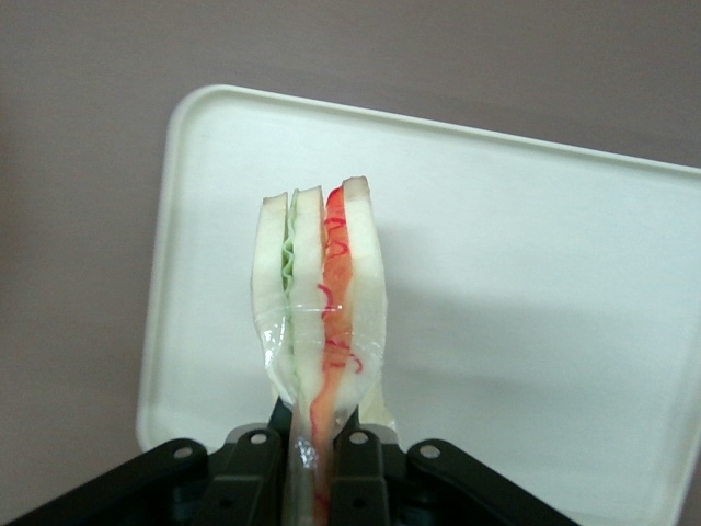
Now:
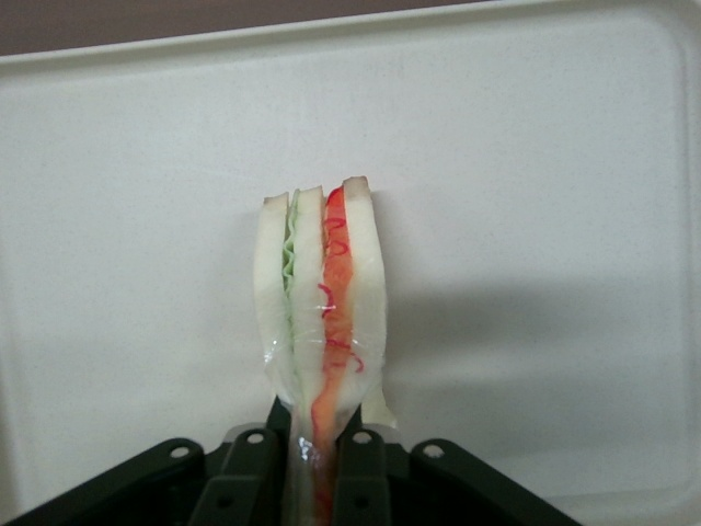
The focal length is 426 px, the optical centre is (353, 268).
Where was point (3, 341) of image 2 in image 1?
[185, 288]
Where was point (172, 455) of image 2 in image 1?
on the gripper
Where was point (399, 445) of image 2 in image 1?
on the gripper
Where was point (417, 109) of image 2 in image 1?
[539, 209]
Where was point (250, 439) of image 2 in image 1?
on the gripper
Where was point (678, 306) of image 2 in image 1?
[676, 399]
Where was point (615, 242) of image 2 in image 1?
[647, 343]
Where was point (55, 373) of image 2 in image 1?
[216, 322]
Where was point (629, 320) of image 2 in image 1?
[638, 399]
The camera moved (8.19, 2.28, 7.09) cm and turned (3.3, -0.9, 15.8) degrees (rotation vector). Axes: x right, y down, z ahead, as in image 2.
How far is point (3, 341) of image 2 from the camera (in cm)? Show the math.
Same point in image 1: (185, 288)
Lens distortion: small
Corrected for the turn = (185, 288) rotated by (-3.3, 0.9, -15.8) degrees = (207, 356)
Disparity in x = 207 − 3 = 204 px
Pixels from centre = 207 − 353 = -146 px
Depth = (focal length × move right − pixels from centre × move ahead) / disparity = (426 × 8.19 − (-146) × 7.09) / 204 = (3488.94 − (-1035.14)) / 204 = 4524.08 / 204 = 22.2 cm
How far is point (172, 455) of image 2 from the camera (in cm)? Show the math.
Same point in image 1: it moves with the camera, so can't triangulate
Depth ≈ 10.7 cm
